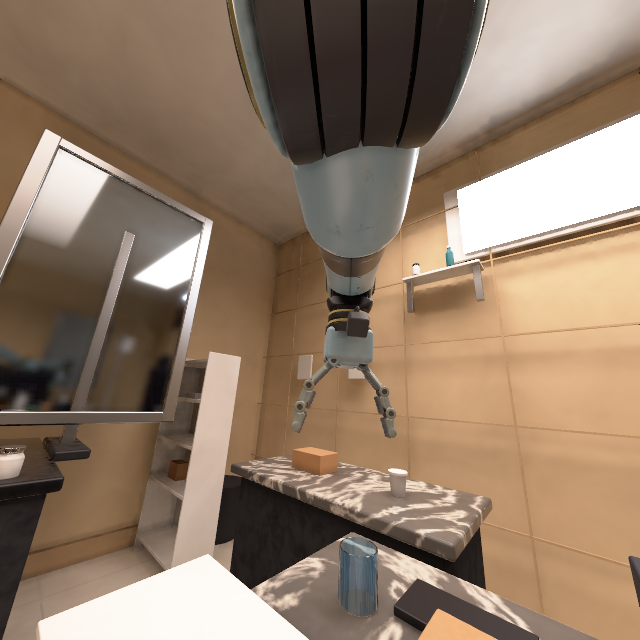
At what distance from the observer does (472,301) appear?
5.844ft

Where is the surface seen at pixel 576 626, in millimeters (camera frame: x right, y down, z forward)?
(1129, 1349, 1167)

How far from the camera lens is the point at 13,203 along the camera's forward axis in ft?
3.93

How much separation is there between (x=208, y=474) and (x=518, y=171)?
2.83m

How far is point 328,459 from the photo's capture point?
1.21m

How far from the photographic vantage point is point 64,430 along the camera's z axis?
1.23m

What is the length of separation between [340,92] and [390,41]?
0.82 inches

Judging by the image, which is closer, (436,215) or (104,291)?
(104,291)

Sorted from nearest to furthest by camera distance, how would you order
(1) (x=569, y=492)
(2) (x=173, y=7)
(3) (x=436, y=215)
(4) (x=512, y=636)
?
(4) (x=512, y=636), (1) (x=569, y=492), (2) (x=173, y=7), (3) (x=436, y=215)

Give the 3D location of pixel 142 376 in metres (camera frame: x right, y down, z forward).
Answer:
(-1.001, 0.319, 1.495)

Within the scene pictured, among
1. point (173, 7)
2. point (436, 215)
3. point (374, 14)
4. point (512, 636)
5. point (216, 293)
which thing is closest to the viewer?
point (374, 14)

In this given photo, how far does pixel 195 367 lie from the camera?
92.79 inches

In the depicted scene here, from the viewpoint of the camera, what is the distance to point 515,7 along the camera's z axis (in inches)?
51.95

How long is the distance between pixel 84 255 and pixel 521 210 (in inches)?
99.28

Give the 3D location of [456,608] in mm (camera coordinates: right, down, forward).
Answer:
(197, 417, 383)

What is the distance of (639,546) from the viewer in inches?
43.85

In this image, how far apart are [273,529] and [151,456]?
61.23 inches

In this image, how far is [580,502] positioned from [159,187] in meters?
3.61

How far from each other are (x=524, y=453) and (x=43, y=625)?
1.84 meters

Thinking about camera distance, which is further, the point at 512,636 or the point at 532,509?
the point at 532,509

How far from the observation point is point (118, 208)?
1.52m

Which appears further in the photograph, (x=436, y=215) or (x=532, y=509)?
(x=436, y=215)

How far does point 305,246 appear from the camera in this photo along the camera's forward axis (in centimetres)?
313.0
